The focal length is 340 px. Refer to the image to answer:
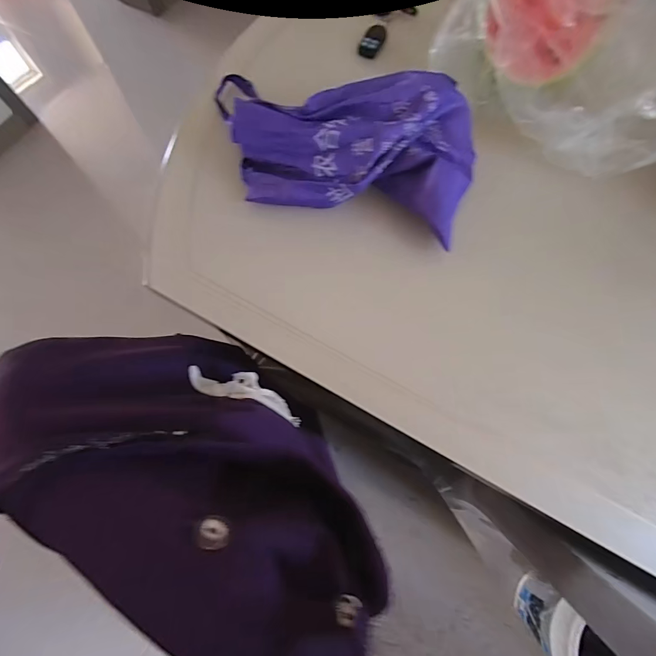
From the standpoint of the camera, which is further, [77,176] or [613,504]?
[77,176]

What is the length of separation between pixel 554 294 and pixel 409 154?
305mm

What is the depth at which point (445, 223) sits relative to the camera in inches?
14.73

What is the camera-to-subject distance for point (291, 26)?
20.87 inches

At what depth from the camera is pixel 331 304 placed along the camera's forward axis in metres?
0.439

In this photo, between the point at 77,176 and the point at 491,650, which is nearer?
the point at 491,650

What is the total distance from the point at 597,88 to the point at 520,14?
134 millimetres

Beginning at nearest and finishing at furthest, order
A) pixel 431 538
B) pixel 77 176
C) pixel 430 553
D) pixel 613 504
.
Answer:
pixel 430 553 < pixel 431 538 < pixel 613 504 < pixel 77 176

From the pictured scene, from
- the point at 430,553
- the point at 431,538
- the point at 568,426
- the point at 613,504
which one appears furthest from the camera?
the point at 568,426

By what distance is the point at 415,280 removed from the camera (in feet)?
1.407

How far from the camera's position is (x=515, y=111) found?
42.8cm

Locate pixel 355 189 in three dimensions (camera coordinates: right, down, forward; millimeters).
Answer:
(31, -156, 383)

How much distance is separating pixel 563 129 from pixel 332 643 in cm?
51.9

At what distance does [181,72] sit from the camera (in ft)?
7.030

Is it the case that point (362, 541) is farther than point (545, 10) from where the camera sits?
No

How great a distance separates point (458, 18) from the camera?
1.431 ft

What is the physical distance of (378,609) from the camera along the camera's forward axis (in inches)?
5.61

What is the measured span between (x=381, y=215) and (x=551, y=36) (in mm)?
290

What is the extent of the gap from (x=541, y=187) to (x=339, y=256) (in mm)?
312

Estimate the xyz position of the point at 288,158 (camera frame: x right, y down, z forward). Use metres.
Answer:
(-0.044, -0.192, 0.384)

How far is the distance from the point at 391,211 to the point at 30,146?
1.934 metres

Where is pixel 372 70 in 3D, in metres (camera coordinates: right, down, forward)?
(0.066, -0.378, 0.497)

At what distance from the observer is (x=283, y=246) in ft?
1.407
